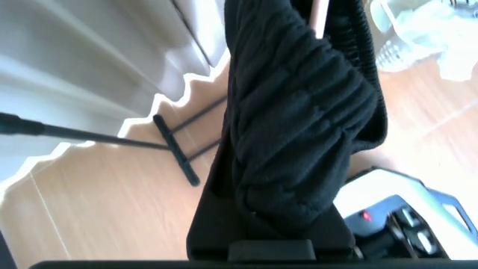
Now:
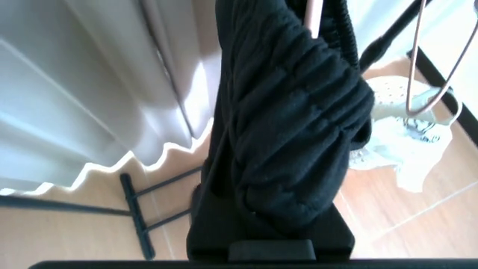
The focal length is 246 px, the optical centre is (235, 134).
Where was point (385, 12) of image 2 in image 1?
out of view
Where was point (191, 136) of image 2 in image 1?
[208, 64]
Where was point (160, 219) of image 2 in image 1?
[198, 150]
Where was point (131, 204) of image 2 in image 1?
[168, 140]
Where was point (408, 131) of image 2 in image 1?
[455, 10]
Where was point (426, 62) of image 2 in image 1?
out of view
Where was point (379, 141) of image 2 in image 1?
[417, 32]
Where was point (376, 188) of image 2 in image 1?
[415, 88]
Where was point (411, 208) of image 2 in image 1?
[457, 102]
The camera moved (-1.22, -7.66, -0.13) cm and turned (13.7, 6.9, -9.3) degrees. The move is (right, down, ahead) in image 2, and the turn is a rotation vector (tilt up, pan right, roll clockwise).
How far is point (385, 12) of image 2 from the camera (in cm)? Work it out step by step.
Match in image 1: out of view, so can't triangulate
Depth ≈ 91.0 cm
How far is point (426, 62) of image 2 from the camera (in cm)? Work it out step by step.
Match in image 1: out of view, so can't triangulate
Depth ≈ 141.1 cm
